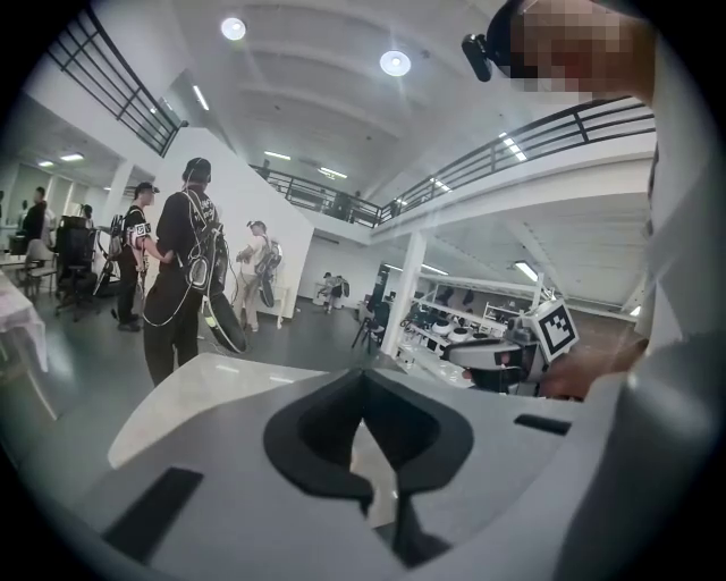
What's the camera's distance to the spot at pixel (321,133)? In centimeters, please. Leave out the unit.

450.8

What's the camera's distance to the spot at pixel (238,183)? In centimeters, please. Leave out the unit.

250.9

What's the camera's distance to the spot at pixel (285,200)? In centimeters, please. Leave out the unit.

295.3

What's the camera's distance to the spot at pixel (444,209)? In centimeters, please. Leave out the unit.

231.5

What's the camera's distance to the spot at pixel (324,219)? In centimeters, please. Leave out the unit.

448.7

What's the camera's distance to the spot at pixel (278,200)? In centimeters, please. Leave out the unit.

289.5

